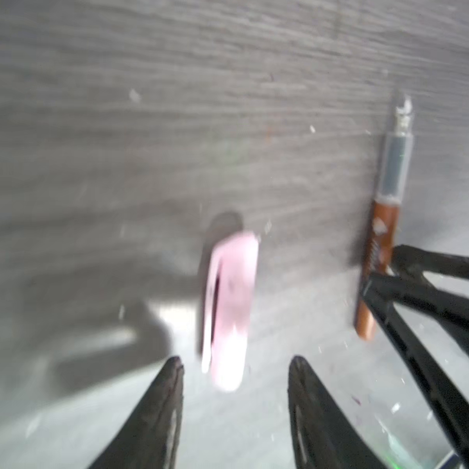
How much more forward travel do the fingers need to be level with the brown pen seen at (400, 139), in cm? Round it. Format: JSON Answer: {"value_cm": 6}
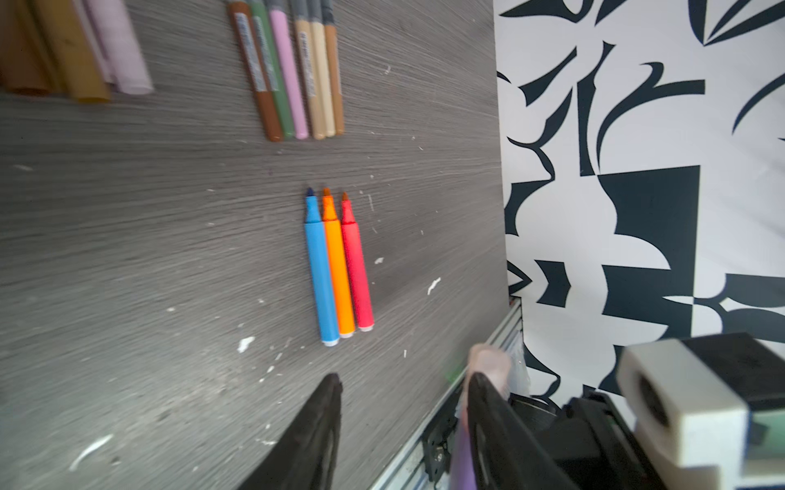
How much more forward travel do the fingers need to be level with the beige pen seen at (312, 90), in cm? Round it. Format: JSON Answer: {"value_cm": 18}
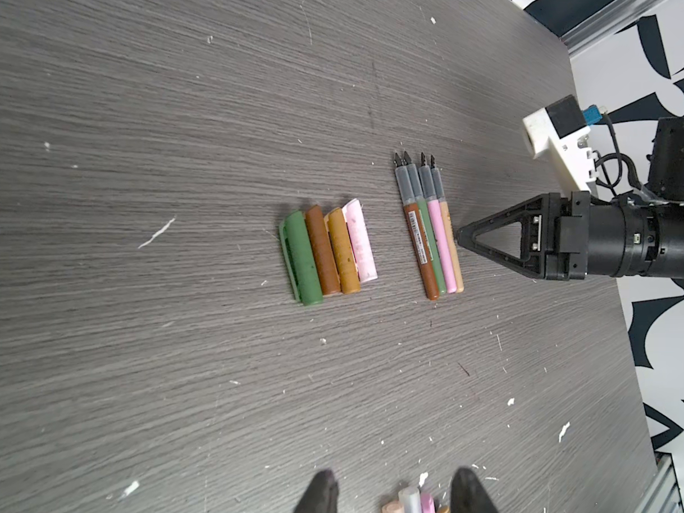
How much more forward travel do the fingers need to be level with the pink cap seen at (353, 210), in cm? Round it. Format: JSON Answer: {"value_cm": 21}
